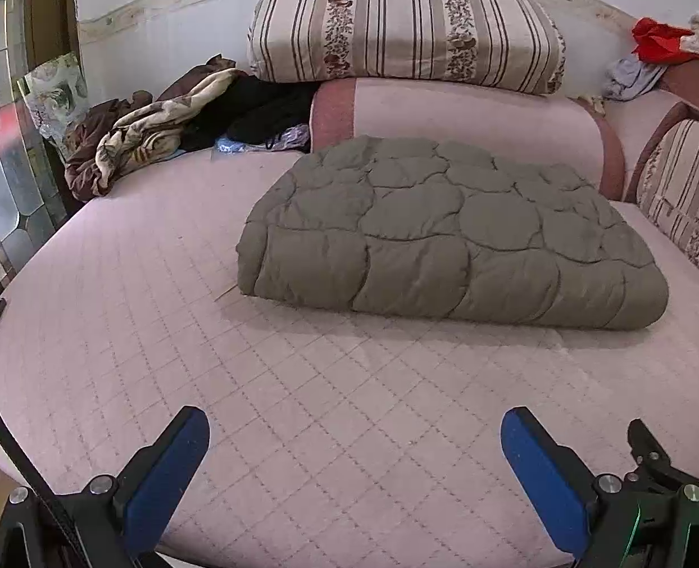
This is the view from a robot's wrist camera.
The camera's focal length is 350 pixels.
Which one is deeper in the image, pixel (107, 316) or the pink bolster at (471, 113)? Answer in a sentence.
The pink bolster at (471, 113) is deeper.
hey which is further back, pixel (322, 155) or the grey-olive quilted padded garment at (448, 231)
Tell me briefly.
Farther: pixel (322, 155)
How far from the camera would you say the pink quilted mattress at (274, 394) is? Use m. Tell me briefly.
Roughly 0.281 metres from the viewpoint.
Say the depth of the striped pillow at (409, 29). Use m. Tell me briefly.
Approximately 0.620 metres.
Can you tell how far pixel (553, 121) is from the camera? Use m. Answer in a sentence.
The depth is 0.665 metres.
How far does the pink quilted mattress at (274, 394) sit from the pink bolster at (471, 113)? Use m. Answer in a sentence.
That's roughly 0.708 metres.
